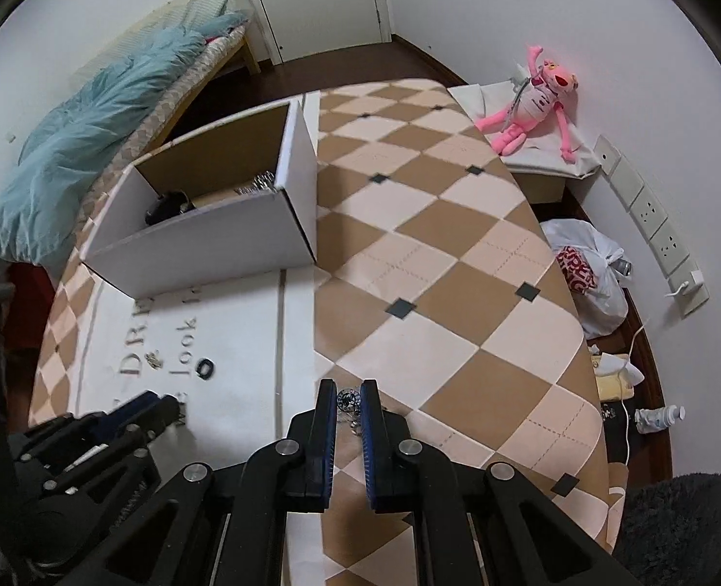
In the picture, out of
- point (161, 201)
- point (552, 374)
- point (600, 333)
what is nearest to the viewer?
point (552, 374)

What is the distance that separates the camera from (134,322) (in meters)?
0.20

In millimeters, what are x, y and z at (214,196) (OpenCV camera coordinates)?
(-141, -97, 258)

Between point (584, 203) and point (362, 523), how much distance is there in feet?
2.83

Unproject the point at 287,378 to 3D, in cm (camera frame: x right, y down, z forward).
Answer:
(-4.2, 5.0, 16.5)

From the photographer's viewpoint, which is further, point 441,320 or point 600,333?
point 600,333

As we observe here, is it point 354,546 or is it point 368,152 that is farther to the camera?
point 368,152

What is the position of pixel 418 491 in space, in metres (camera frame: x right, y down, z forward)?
(0.014, 0.046, 0.058)

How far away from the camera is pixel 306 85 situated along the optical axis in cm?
138.8

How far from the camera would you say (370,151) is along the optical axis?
257 mm

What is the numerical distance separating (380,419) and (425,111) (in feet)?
1.05

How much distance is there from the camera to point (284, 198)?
0.15 m

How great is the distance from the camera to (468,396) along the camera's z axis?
5.76 inches

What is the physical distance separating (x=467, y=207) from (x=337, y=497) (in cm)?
20.9

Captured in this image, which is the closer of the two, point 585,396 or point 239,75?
point 585,396

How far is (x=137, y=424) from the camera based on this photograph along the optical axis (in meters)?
0.12

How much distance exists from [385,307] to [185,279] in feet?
0.49

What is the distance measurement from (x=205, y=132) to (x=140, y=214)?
0.333 feet

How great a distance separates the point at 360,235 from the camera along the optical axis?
20.8cm

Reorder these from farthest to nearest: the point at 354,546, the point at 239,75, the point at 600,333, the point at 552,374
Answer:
the point at 239,75, the point at 600,333, the point at 552,374, the point at 354,546

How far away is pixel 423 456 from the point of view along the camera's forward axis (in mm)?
67

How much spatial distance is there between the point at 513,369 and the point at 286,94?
1736 mm

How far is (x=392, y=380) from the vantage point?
157 millimetres
